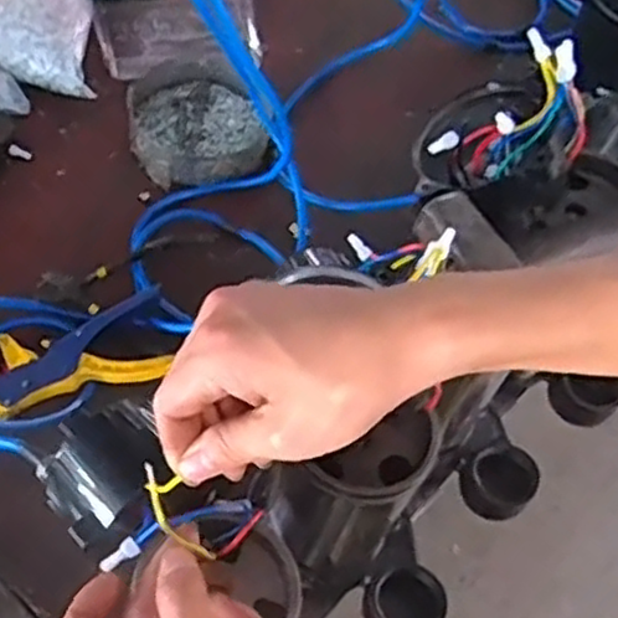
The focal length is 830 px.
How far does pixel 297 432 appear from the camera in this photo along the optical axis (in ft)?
1.13

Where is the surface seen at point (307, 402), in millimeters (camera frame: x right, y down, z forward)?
(-1, 39, 340)

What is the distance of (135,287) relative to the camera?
0.73 m

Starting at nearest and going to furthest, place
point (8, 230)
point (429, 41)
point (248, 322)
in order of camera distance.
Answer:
point (248, 322) < point (8, 230) < point (429, 41)

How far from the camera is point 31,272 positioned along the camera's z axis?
78.5cm

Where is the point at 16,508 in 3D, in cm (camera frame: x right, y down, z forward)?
(-22.8, 15.5, 61.4)

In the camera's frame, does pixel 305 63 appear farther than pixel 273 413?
Yes

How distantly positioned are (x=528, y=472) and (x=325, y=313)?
386 mm

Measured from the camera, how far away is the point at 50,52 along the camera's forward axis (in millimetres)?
844

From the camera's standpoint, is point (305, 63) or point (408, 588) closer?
point (408, 588)

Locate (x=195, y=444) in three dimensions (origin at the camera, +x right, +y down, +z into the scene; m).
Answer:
(-0.052, 0.062, 0.372)

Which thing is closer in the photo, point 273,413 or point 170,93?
point 273,413

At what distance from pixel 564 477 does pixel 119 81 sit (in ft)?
3.62

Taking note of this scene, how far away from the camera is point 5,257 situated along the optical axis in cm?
77.9

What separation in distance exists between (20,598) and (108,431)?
0.23 metres

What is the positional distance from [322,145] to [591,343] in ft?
2.00

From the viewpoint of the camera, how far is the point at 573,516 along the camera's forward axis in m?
1.58

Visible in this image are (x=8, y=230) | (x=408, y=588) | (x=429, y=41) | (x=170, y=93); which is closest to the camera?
(x=408, y=588)

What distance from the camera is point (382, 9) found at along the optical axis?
1.13m

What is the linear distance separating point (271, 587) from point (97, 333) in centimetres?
31.7

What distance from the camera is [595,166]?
65.5 centimetres

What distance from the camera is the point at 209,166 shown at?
815 mm

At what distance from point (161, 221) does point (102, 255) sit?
0.09 meters
